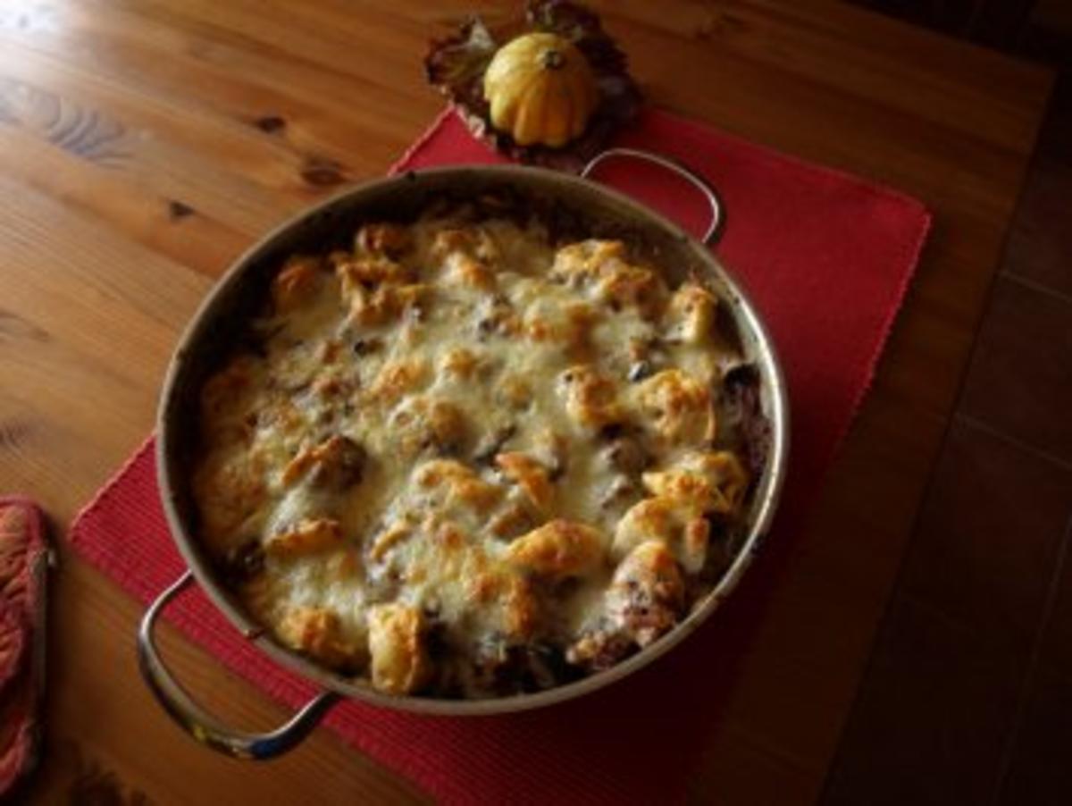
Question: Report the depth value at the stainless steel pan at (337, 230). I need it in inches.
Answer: It's about 32.8 inches away.

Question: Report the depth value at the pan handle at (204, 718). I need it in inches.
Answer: It's about 26.8 inches away.

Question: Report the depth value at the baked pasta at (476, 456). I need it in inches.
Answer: It's about 29.9 inches away.

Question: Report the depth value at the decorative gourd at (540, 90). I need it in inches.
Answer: It's about 35.0 inches away.

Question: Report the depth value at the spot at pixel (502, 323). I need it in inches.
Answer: It's about 31.1 inches away.

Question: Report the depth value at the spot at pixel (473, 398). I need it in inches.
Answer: It's about 30.4 inches away.

